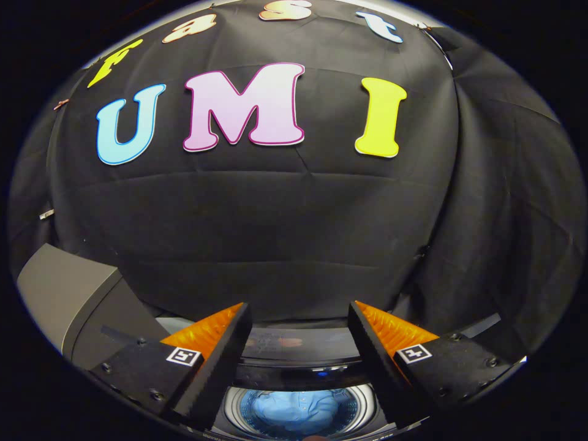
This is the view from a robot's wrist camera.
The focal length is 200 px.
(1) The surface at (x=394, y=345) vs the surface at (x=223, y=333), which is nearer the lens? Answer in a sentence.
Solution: Looking at the surface at (x=394, y=345) and the surface at (x=223, y=333), what sits nearer the lens is the surface at (x=394, y=345).
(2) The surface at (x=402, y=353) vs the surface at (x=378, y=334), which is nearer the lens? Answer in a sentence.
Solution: Looking at the surface at (x=402, y=353) and the surface at (x=378, y=334), what sits nearer the lens is the surface at (x=402, y=353).
